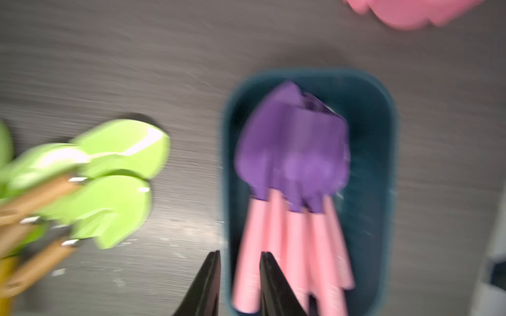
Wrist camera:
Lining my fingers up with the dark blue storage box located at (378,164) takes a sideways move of 13.6 cm to the right.
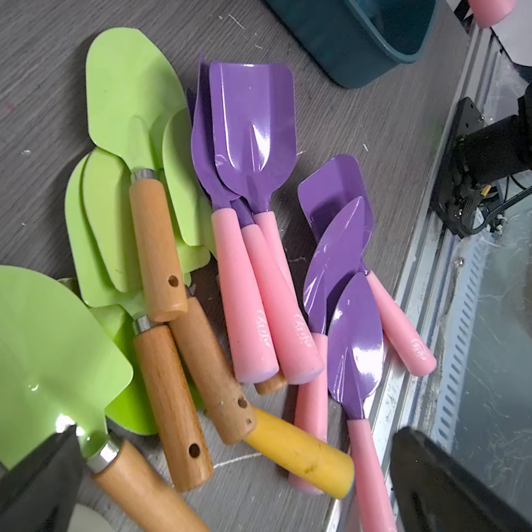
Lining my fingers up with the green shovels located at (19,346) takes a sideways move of 10.0 cm to the left.
